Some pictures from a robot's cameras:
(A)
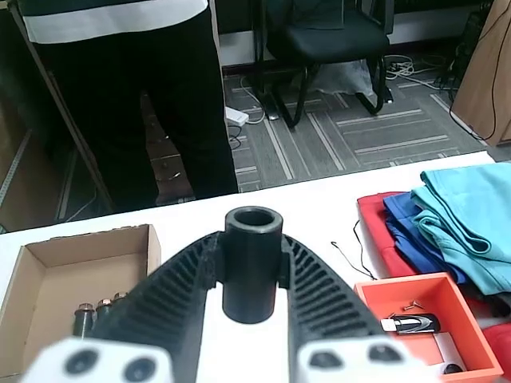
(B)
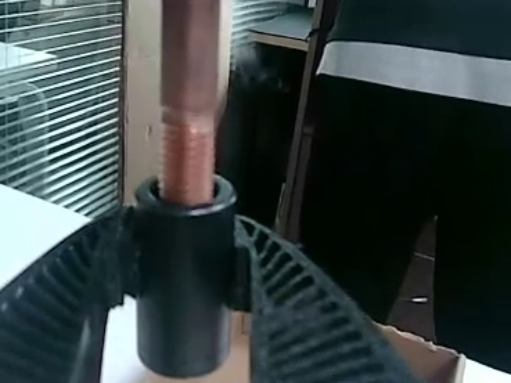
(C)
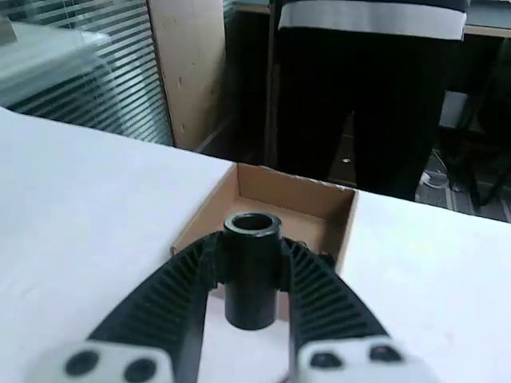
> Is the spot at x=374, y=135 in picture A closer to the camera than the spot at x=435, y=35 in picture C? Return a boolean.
false
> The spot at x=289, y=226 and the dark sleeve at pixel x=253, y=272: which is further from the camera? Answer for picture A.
the spot at x=289, y=226
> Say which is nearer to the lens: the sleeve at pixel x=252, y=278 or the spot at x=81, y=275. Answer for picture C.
the sleeve at pixel x=252, y=278
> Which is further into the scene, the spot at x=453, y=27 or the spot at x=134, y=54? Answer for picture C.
the spot at x=134, y=54
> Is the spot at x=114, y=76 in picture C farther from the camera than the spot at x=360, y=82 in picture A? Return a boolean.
false
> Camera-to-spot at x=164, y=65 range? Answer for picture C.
1.18 m
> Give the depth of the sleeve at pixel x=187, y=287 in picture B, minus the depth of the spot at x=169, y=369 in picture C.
0.06 m
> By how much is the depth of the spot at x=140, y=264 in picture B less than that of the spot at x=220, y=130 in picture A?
0.81 m
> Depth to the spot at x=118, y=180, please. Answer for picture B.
1.32 m
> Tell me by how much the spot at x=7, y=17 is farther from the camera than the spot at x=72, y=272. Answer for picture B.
0.91 m
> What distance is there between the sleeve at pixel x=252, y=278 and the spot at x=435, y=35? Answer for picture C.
0.71 m
